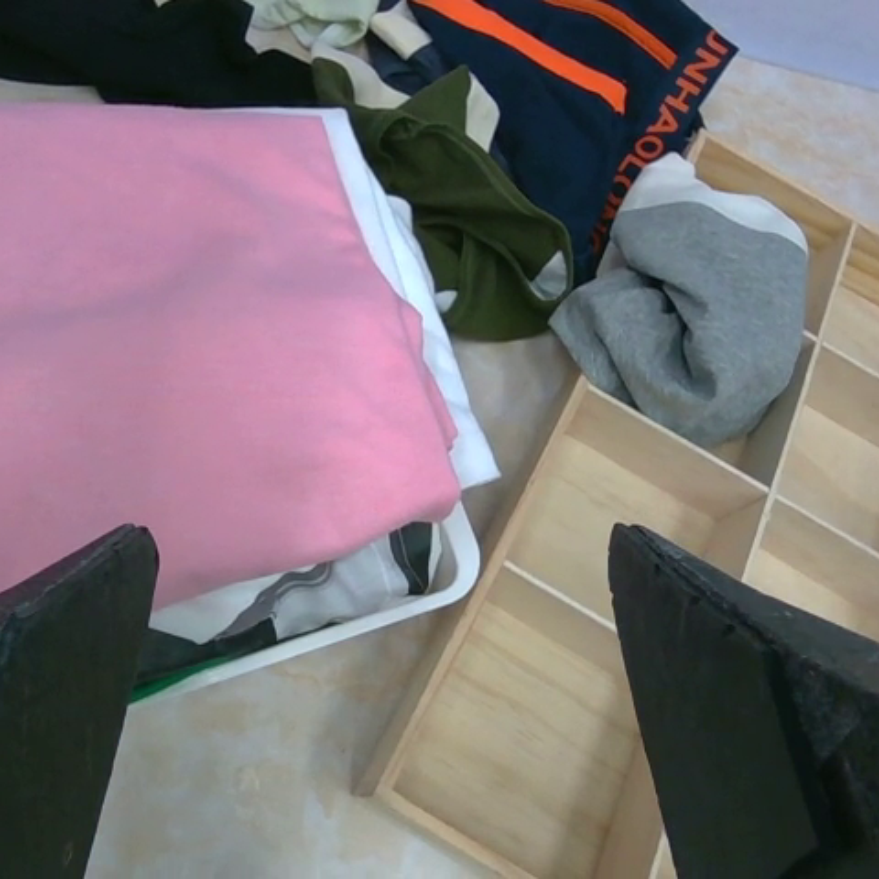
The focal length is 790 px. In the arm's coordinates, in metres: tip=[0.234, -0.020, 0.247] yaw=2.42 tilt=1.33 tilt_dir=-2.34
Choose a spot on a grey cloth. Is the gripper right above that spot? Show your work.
Grey cloth: at (682, 328)
Spot straight below the gripper: (275, 706)
Offset right in the picture ≈ 0.190 m
Offset up in the picture ≈ 0.181 m
Picture right, in the arm's axes = (cos(yaw), sin(yaw)) = (cos(2.42), sin(2.42)) = (-0.751, 0.661)
Picture up, in the arm's axes = (-sin(yaw), cos(yaw)) = (-0.661, -0.751)
Move = offset right × picture right + offset up × picture up = 0.190 × (-0.751, 0.661) + 0.181 × (-0.661, -0.751) = (-0.262, -0.010) m
New position = tip + move = (0.234, -0.020) + (-0.262, -0.010) = (-0.028, -0.030) m
Distance to move = √((-0.262)² + (-0.010)²) = 0.262 m
Lined up (within 0.02 m)? 0.262 ≥ 0.02, so no
